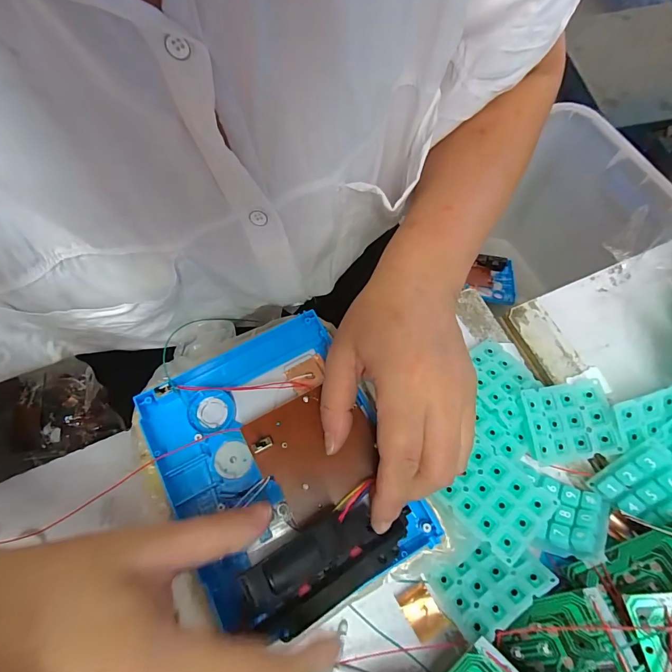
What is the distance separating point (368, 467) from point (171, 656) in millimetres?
136

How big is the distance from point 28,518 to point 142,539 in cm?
18.0

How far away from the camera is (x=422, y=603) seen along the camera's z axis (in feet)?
0.78

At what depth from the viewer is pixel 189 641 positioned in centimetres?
12.9

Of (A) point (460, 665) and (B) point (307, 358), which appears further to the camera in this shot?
(B) point (307, 358)

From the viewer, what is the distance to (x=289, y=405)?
0.812 ft

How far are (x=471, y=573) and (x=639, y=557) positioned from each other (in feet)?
0.30

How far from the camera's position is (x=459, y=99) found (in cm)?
26.4

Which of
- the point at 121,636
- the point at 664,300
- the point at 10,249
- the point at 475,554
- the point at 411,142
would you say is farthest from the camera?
the point at 664,300

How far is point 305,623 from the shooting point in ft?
0.59

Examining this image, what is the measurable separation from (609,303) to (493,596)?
23.3 centimetres

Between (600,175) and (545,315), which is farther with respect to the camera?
(600,175)

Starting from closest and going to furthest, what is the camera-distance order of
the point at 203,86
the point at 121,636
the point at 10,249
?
1. the point at 121,636
2. the point at 203,86
3. the point at 10,249

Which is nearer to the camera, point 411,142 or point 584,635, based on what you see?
point 584,635

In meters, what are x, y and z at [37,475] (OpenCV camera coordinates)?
(-0.219, 0.103, 0.271)

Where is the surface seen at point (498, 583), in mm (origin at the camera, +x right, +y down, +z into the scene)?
(93, 143, 220)

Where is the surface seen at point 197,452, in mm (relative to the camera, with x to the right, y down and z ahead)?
(-89, 75, 241)

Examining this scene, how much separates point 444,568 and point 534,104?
330mm

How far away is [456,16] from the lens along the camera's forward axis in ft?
0.73

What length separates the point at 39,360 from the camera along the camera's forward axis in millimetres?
286

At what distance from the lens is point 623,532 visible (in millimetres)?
235

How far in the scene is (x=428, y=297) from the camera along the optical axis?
0.23m
